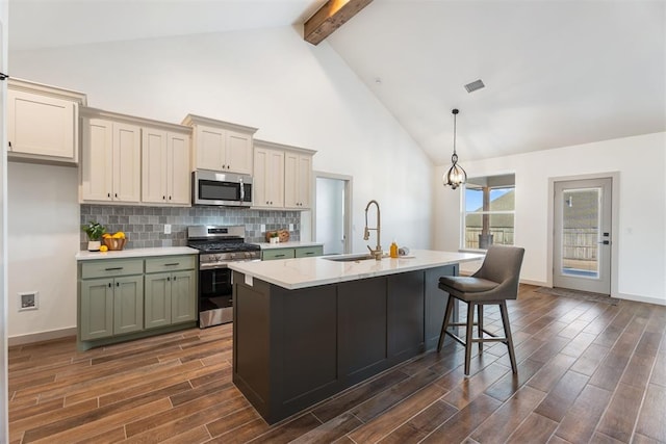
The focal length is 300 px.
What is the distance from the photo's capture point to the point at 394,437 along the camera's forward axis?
1.73 meters

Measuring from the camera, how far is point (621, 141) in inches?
192

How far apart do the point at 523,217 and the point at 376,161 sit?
3108mm

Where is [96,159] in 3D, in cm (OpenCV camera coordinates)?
(-236, -62, 304)

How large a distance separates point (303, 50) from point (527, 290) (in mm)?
5648

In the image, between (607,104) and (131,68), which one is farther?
(607,104)

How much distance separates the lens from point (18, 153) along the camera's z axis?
8.40 feet

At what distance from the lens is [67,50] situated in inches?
123

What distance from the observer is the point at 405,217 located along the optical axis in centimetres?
669

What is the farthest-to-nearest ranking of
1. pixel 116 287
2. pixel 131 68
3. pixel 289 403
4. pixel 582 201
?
pixel 582 201, pixel 131 68, pixel 116 287, pixel 289 403

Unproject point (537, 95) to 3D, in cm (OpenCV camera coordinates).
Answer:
(313, -194, 466)

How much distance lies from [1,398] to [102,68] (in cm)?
329

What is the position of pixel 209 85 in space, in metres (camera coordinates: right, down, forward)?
(-1.65, -1.82, 4.07)

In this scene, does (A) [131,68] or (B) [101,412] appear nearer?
(B) [101,412]

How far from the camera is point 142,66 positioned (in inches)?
140

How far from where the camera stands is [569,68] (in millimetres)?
4070

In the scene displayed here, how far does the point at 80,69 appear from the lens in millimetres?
3193

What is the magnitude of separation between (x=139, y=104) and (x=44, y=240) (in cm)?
176

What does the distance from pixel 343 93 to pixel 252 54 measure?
5.90ft

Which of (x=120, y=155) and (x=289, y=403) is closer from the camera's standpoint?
(x=289, y=403)

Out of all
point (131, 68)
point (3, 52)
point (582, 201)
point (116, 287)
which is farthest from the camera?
point (582, 201)

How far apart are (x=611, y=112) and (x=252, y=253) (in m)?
5.56

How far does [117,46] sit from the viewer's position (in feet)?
11.1
